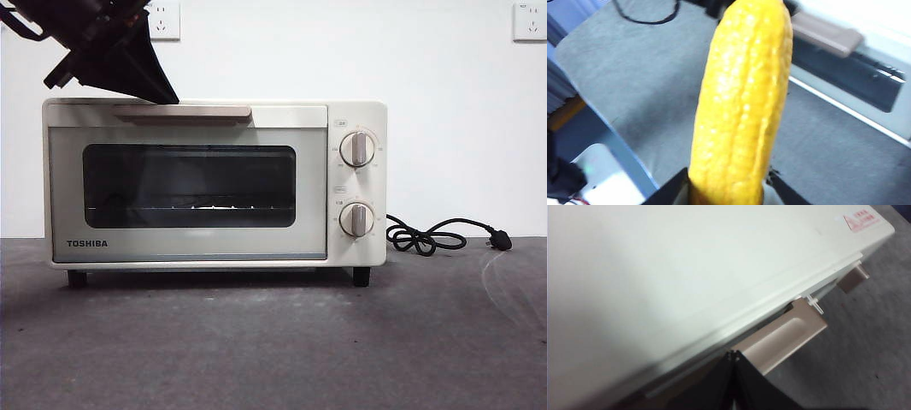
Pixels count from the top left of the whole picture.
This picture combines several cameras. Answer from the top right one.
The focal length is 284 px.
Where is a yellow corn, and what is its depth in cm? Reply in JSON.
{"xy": [744, 95], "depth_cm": 10.1}
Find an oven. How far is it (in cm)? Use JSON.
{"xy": [873, 77], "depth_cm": 32.5}
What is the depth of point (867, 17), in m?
0.27
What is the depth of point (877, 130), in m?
0.41
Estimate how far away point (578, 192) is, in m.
0.49
